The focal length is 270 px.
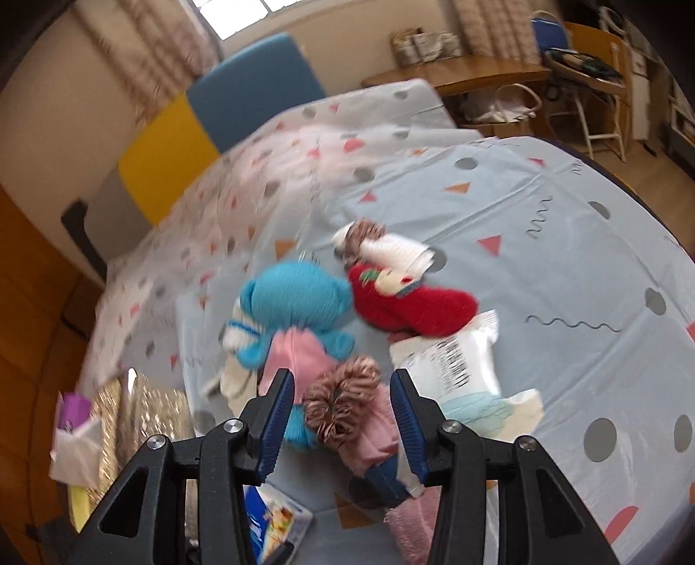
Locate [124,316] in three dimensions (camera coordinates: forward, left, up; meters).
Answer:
(0.483, 0.520, -0.032)

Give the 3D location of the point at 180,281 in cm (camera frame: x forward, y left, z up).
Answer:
(47.8, 33.2, 4.5)

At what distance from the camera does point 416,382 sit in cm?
15.2

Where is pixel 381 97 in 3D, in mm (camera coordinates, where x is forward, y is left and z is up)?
(458, -89, 456)

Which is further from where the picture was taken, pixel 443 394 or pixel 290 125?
pixel 290 125

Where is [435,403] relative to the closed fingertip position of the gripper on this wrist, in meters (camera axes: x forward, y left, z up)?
(-0.040, -0.034, -0.001)

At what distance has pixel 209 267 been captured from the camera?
44.6cm

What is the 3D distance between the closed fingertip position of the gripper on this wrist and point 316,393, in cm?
4.4

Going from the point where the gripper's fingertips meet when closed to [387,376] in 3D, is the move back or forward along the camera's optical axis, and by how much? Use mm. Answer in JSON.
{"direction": "forward", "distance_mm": 69}

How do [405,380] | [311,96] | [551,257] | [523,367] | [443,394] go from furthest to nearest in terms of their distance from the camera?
1. [311,96]
2. [551,257]
3. [523,367]
4. [443,394]
5. [405,380]

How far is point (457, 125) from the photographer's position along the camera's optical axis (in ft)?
2.062

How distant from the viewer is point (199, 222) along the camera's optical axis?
0.603 metres

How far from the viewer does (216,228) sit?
0.495 m

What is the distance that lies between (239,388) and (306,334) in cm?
9.3

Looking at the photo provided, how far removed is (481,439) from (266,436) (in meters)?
0.070

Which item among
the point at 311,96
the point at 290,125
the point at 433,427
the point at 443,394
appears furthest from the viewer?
the point at 311,96

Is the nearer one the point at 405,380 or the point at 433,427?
the point at 433,427

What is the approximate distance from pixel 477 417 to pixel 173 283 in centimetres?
57.5

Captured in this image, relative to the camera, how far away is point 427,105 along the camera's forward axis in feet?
1.470

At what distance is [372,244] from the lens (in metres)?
0.232

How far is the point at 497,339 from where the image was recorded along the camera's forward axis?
0.175 m

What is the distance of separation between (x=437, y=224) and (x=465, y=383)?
0.616ft

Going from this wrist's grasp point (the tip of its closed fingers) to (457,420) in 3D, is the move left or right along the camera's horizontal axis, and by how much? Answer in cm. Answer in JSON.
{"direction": "right", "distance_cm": 5.3}

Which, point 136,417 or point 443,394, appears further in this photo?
point 136,417

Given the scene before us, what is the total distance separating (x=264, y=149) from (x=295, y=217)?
11.26 inches

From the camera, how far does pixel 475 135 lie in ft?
1.265

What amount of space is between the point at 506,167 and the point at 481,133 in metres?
0.488
